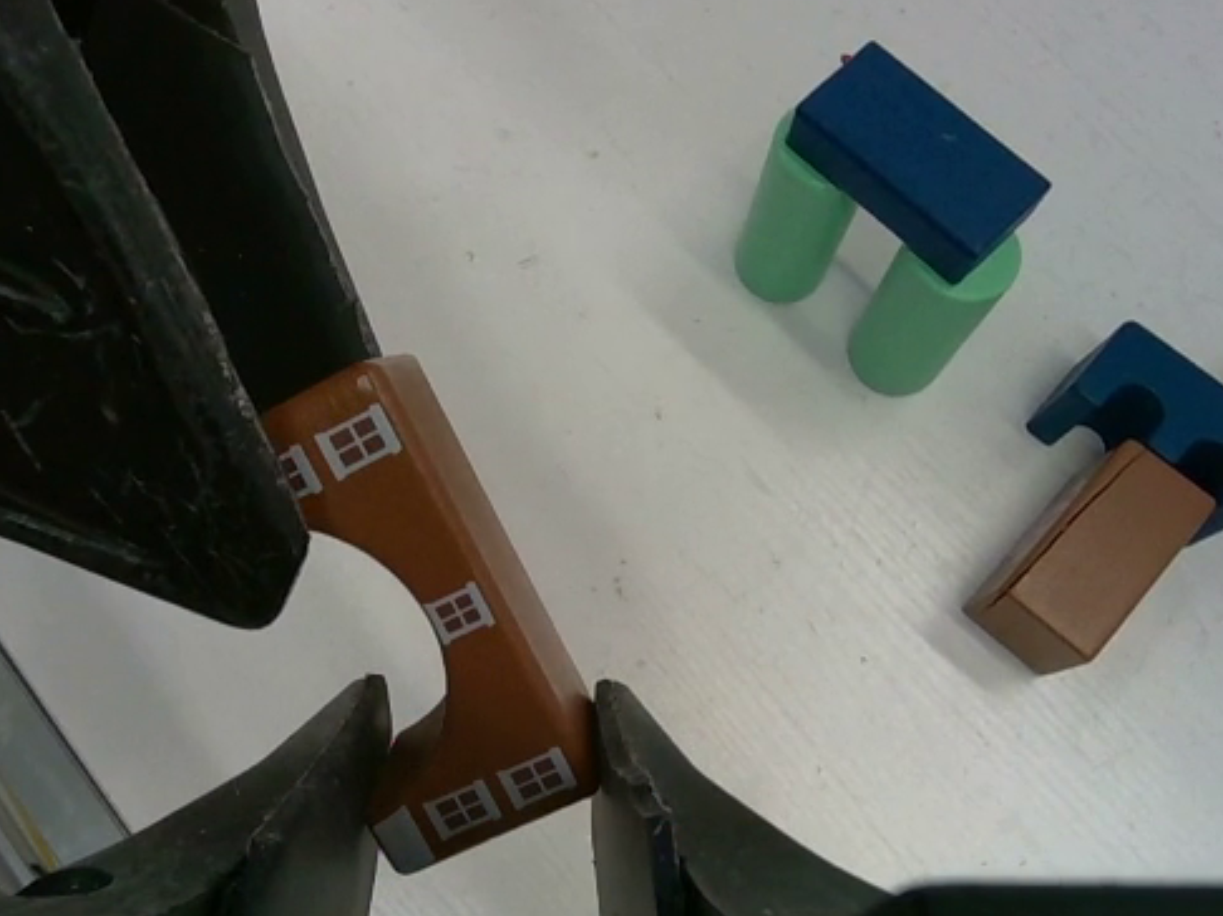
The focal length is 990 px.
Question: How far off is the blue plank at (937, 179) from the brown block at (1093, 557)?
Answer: roughly 10.8 centimetres

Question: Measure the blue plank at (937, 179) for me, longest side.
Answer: roughly 6.0 centimetres

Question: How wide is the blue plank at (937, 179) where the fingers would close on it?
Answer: roughly 3.2 centimetres

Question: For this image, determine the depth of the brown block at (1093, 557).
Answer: roughly 26.4 centimetres

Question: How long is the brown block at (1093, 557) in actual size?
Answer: roughly 6.4 centimetres

